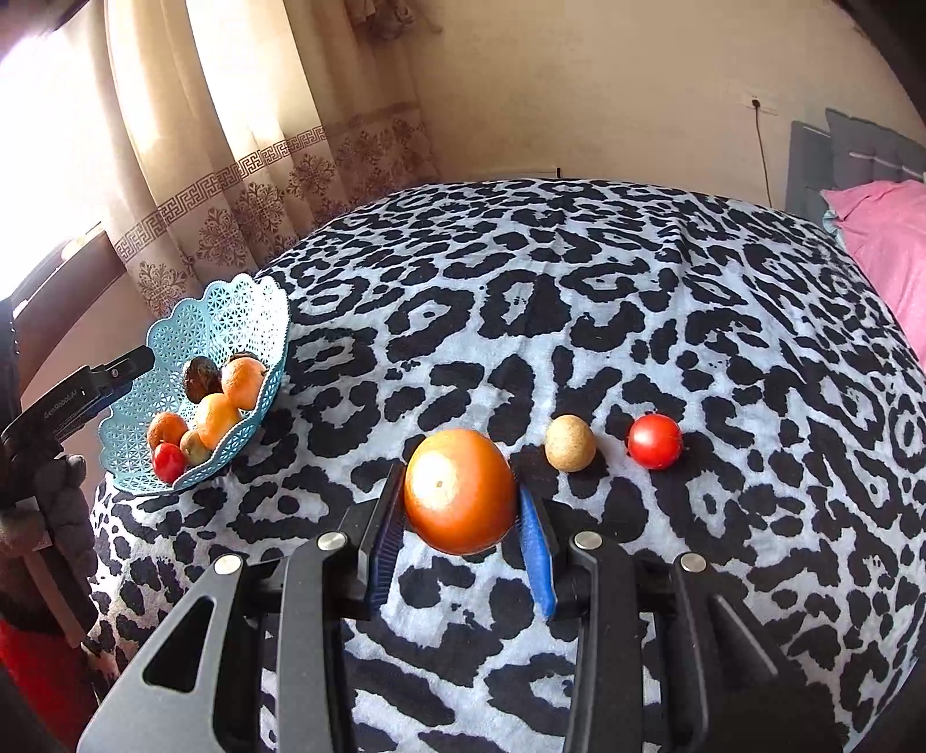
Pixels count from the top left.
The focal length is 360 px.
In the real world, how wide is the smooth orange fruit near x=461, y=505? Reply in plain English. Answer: Somewhere near 3.5 cm.
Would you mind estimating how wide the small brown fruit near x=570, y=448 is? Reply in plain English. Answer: 2.5 cm, roughly.
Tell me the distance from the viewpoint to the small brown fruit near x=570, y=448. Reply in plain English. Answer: 15.8 cm from the camera.
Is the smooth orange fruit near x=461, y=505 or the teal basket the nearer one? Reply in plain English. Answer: That's the smooth orange fruit.
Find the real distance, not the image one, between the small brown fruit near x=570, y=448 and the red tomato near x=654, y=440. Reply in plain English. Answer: It's about 4.2 cm.
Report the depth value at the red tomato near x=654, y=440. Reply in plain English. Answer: That's 15.0 cm.
